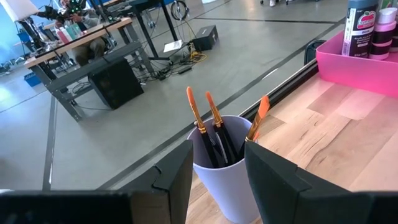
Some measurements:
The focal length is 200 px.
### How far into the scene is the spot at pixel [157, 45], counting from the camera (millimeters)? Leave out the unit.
3536

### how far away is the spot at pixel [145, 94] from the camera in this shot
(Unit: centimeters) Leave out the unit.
255.1

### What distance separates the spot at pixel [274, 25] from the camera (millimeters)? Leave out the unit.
3073

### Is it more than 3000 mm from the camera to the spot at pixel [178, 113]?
no

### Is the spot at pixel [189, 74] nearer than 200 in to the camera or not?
yes

